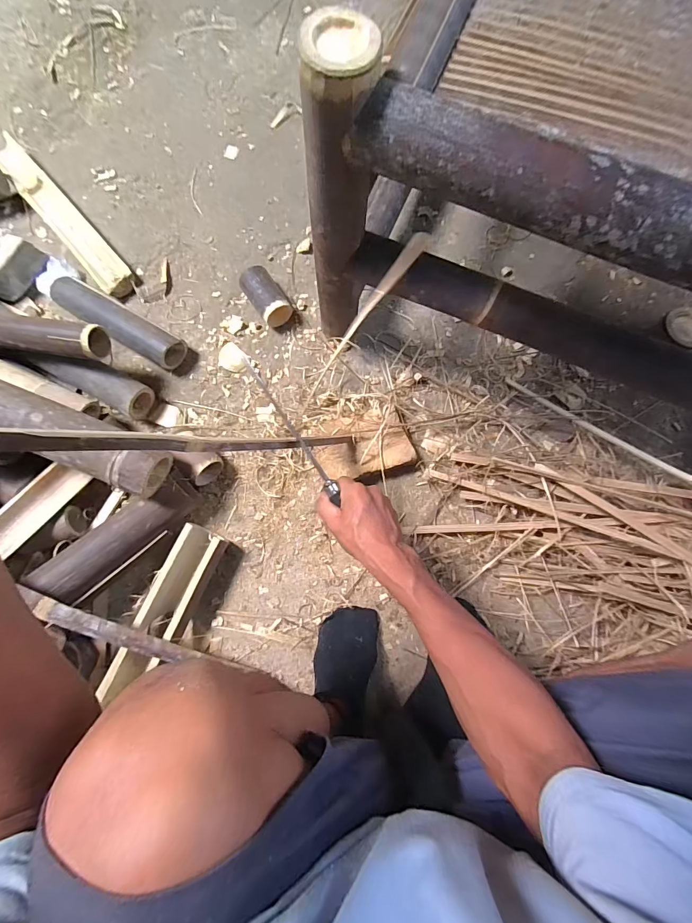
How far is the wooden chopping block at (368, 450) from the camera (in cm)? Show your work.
Opposite edges: (317, 459), (408, 433)
Physical span ≈ 17.1 cm
Span in the image = √((408 - 317)² + (459 - 433)²) = 95 px
Focal length ≈ 370 px
Distance = focal length × physical span / span in the image = 370 × 17.1 / 95 = 66.6 cm
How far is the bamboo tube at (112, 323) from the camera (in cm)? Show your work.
Opposite edges: (52, 284), (184, 361)
Physical span ≈ 29.8 cm
Span in the image = √((184 - 52)² + (361 - 284)²) = 153 px
Distance = focal length × physical span / span in the image = 370 × 29.8 / 153 = 72.1 cm
